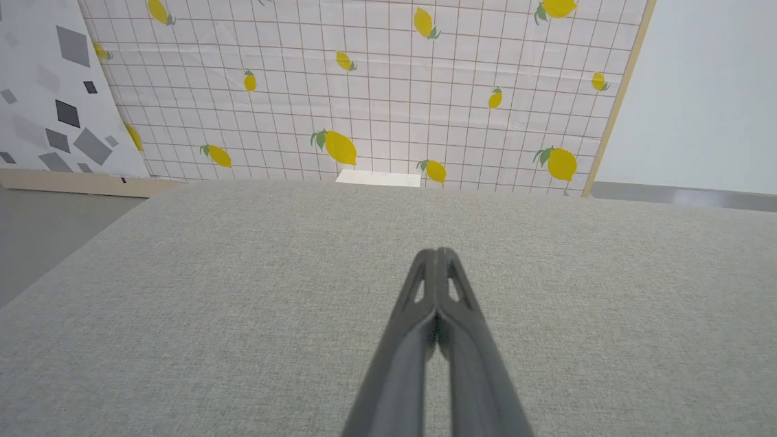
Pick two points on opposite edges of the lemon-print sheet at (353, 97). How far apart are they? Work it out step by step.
Physical size ≈ 127.9 cm
Endpoints: (115, 97), (615, 97)
Size in pixels = 615 − 115 = 500 px
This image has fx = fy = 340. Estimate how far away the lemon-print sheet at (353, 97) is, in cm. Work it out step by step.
Distance from the camera = focal length × physical size / size in pixels = 340 × 127.9 / 500 = 87.0 cm
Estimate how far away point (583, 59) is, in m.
0.762
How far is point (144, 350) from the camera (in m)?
0.210
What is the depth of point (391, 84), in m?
0.814
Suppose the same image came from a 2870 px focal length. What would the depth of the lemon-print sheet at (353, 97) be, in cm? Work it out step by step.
Distance from the camera = focal length × physical size / size in pixels = 2870 × 127.9 / 500 = 734.1 cm
